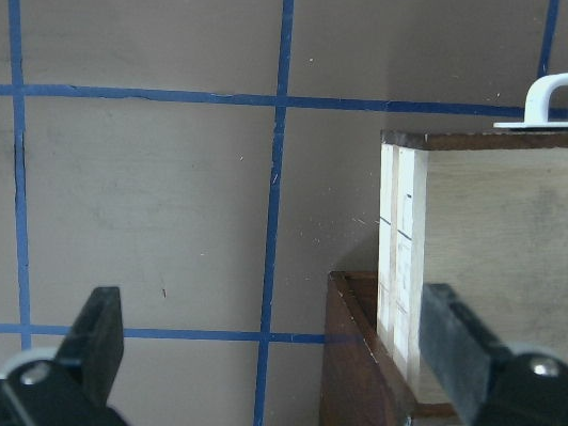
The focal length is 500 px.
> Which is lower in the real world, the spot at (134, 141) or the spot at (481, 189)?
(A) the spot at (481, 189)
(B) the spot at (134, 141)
B
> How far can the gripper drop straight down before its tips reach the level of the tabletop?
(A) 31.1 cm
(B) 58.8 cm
A
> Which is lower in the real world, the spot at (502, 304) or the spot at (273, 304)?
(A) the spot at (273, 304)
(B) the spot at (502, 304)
A
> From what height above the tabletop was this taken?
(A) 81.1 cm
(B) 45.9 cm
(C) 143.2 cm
B
